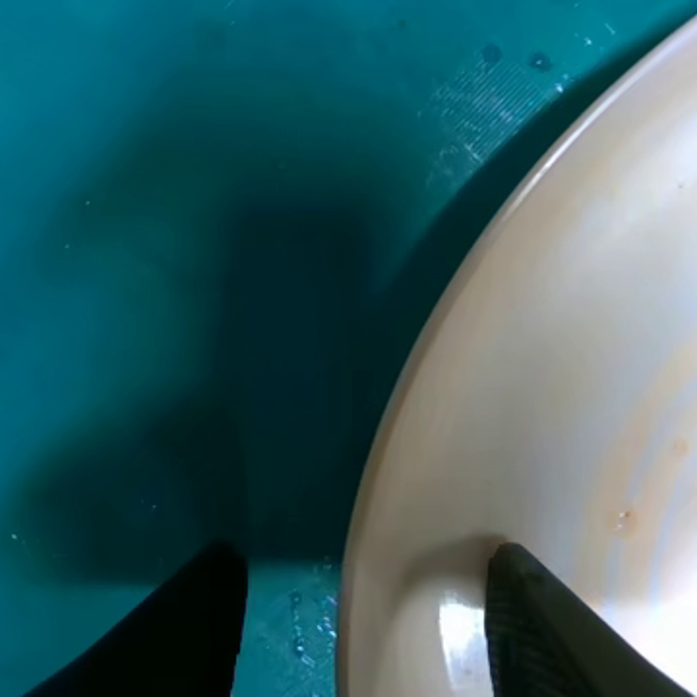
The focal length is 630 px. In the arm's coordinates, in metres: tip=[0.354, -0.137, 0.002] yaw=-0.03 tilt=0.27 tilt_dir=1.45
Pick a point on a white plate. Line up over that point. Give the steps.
White plate: pixel (688, 399)
Going straight down, the gripper lands at: (361, 567)
Offset right in the image ~ 0.049 m
Offset up in the image ~ 0.026 m
Image right, in the arm's axes = (cos(yaw), sin(yaw)) = (cos(-0.03), sin(-0.03)) = (1.000, -0.030)
Image up, in the arm's axes = (-sin(yaw), cos(yaw)) = (0.030, 1.000)
Move = offset right * image right + offset up * image up = 0.049 * (1.000, -0.030) + 0.026 * (0.030, 1.000) = (0.050, 0.025) m
New position = tip + move = (0.354, -0.137) + (0.050, 0.025) = (0.404, -0.112) m
Distance to move = sqrt(0.050**2 + 0.025**2) = 0.056 m
Lined up already (within 0.02 m)? 0.056 >= 0.02, so no
